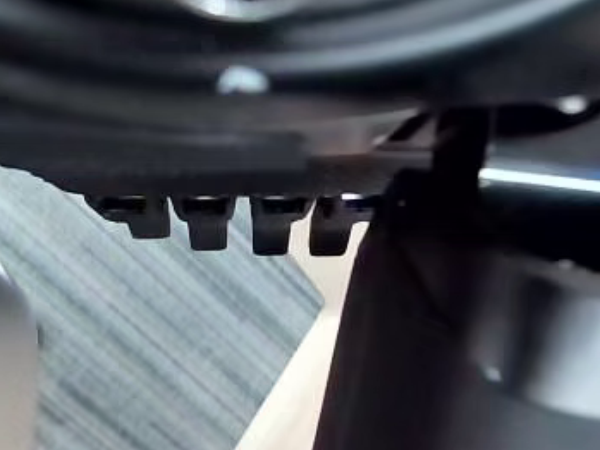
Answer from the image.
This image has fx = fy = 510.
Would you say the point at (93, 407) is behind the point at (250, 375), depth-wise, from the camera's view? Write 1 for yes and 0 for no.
0

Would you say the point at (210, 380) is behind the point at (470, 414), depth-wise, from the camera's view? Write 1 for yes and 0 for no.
1

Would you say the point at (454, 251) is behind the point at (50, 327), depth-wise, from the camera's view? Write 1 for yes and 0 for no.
0

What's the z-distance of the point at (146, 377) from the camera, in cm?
roughly 57.2 centimetres

